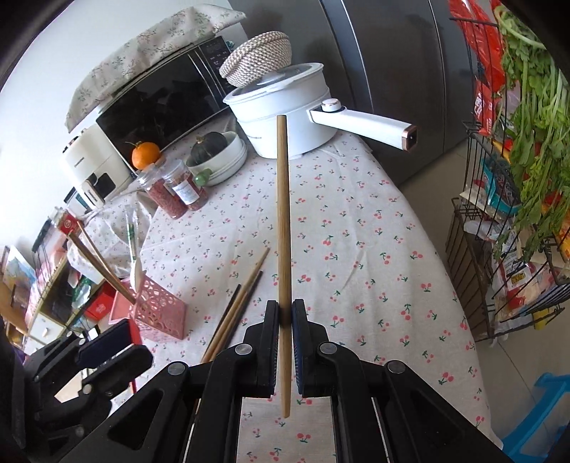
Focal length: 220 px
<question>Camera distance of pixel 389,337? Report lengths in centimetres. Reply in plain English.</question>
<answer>Pixel 389,337 lies at roughly 20.2 centimetres from the camera.</answer>
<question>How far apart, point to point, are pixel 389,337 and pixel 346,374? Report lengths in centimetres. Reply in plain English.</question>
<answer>A string stretched from pixel 389,337 to pixel 346,374 would measure 17.3 centimetres.</answer>
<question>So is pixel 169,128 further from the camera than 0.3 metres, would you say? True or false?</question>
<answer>true</answer>
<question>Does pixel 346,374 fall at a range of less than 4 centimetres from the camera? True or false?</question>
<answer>false</answer>
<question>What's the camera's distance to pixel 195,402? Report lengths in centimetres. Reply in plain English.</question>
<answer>The depth of pixel 195,402 is 6.2 centimetres.</answer>
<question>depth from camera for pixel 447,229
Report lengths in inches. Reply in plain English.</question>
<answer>Pixel 447,229 appears at a camera distance of 21.3 inches.</answer>
